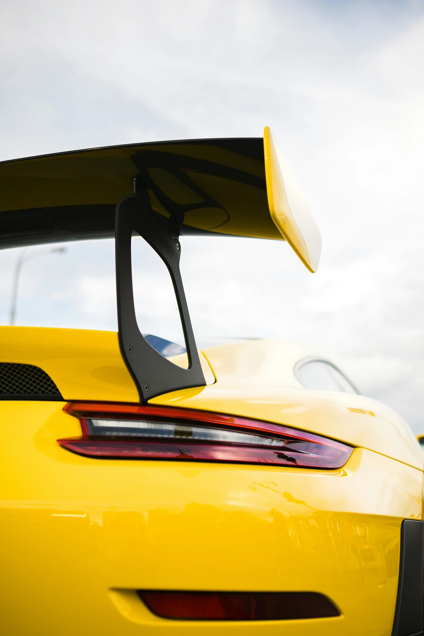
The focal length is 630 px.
camera depth of the red taillight lens located at 195,438: 38.9 inches
camera depth of the yellow wing endplate located at 289,205: 39.0 inches
the black wing support strut located at 130,334 depth value: 40.9 inches
depth of pixel 283,431: 40.0 inches
3D distance between the red taillight lens located at 195,438 and the black wing support strut located at 130,334: 8.0 inches
dist pixel 283,431 to the yellow wing endplate located at 289,205: 14.3 inches
